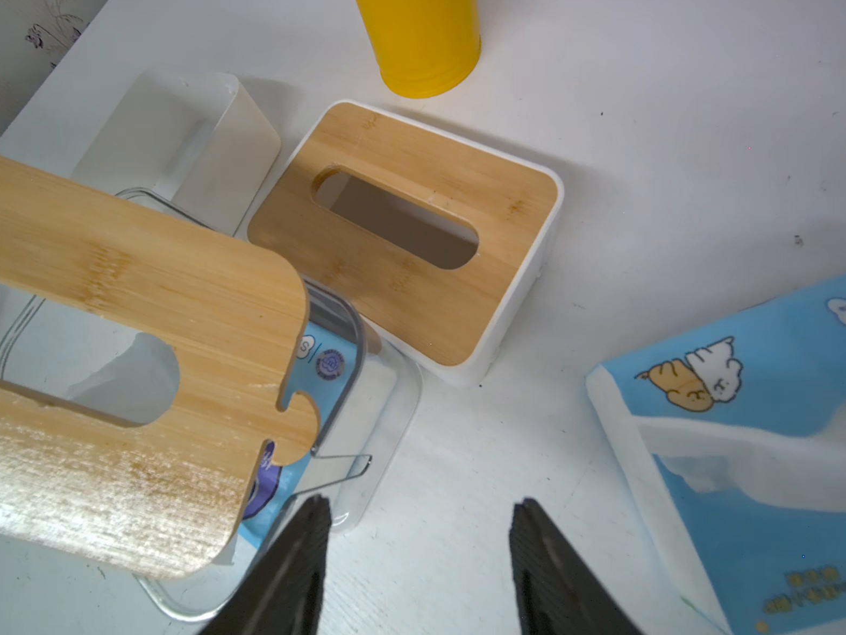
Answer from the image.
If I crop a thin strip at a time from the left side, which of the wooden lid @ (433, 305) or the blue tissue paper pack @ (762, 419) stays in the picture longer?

the blue tissue paper pack

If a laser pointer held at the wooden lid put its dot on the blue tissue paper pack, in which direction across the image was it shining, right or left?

right

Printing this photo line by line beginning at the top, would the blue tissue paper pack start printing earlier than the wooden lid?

no

